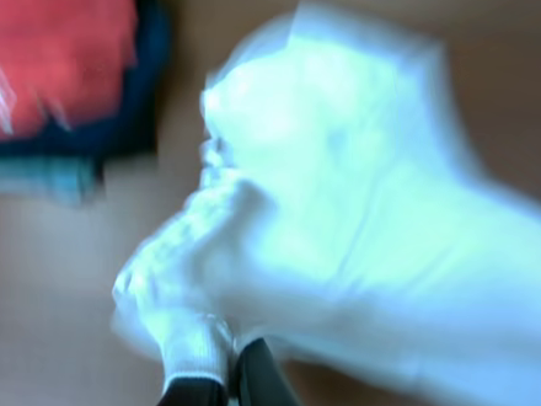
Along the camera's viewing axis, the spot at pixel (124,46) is 38.5 centimetres out.
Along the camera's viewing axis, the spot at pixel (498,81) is 51.8 centimetres out.
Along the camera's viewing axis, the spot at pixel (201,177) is 47.0 centimetres out.
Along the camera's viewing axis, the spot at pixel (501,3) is 53.0 centimetres out.
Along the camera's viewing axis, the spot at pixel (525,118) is 51.1 centimetres out.
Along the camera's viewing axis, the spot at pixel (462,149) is 49.5 centimetres out.
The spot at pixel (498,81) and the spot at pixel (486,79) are 1.5 centimetres apart.
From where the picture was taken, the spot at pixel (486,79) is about 51.8 centimetres away.
